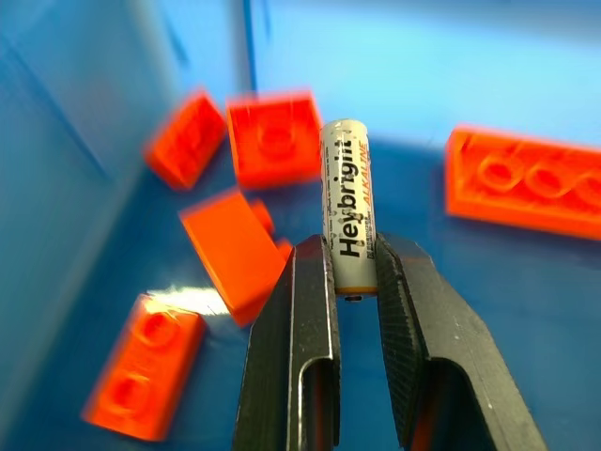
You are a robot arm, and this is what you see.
The distance of the battery @ [347, 201] from point [447, 215] is about 5 centimetres.
From point [557, 152] to point [301, 331] it is 12 centimetres.
Between point [301, 331] and the battery @ [347, 201], the one more in the foreground is point [301, 331].
In this photo, of point [176, 386] and point [447, 215], the one closer to the camera is point [176, 386].
As far as I can tell, point [557, 152] is 13 centimetres from the camera.
